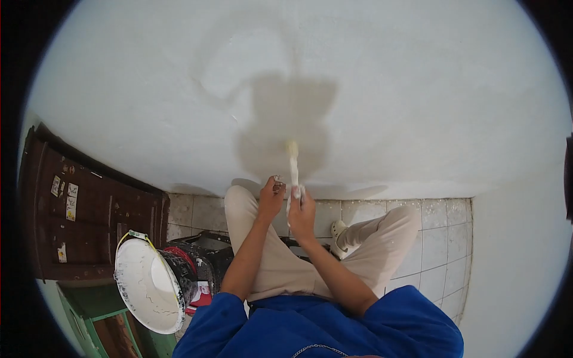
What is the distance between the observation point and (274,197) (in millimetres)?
506

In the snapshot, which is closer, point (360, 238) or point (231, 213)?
point (231, 213)

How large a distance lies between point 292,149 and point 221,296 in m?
0.351

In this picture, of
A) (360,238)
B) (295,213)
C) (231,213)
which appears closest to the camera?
(295,213)

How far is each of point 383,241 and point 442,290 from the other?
1.187 meters

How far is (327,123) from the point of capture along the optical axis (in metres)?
0.312

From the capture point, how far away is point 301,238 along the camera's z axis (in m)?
0.374

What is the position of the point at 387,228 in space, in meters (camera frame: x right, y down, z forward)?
(0.263, 0.154, 0.488)

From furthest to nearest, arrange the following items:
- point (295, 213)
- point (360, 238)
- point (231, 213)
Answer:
point (360, 238), point (231, 213), point (295, 213)

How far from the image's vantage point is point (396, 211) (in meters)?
0.525

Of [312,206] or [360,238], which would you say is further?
[360,238]

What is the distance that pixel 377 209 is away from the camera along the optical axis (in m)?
1.077

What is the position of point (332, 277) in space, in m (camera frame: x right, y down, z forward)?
(0.071, 0.213, 0.347)

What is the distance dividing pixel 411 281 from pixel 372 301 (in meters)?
0.957

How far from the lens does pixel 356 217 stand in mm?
1044

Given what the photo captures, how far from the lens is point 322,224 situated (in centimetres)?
103.3

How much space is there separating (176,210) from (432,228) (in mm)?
1807

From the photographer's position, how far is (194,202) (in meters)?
1.024

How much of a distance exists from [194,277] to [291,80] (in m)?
0.635

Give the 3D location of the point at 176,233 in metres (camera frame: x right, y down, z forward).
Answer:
(-0.809, 0.369, 0.967)

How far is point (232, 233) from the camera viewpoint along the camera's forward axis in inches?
19.72

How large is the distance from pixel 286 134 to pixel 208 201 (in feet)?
2.945

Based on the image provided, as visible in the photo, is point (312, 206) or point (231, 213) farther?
point (231, 213)
